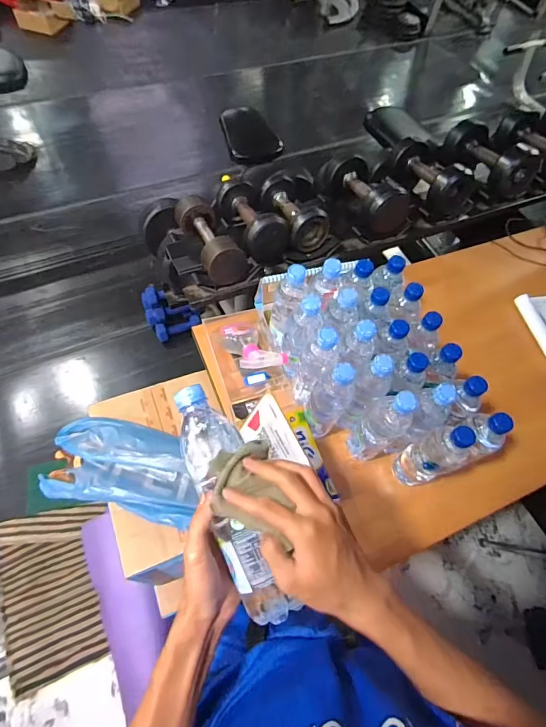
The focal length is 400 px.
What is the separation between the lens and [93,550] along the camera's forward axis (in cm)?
132.6

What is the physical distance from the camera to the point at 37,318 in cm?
189.5

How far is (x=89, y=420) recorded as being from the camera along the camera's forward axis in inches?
32.06

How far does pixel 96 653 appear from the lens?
1305 millimetres

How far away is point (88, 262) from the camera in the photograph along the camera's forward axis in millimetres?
2085

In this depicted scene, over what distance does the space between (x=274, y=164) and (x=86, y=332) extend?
1.253 metres

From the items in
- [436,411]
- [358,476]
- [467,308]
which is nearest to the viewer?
[436,411]

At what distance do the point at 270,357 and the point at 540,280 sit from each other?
2.949ft

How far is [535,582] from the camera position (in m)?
1.514

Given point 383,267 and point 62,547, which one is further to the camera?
point 62,547

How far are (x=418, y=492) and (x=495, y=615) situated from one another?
44.20 inches

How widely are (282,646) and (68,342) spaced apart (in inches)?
70.46

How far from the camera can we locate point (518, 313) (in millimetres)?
1038

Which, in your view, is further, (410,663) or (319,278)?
(319,278)

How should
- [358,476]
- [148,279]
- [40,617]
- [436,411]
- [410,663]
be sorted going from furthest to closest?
1. [148,279]
2. [40,617]
3. [358,476]
4. [436,411]
5. [410,663]

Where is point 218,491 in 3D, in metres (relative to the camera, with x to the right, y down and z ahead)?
(-0.051, 0.118, 0.365)

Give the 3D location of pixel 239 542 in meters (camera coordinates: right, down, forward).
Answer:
(-0.031, 0.169, 0.374)

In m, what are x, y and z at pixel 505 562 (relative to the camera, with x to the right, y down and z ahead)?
(0.910, 0.781, 1.549)

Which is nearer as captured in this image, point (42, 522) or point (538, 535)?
point (42, 522)

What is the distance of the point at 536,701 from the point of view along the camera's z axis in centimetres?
136.6

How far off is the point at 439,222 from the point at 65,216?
81.82 inches

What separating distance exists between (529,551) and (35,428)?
6.695ft

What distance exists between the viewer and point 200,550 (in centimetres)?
36.1
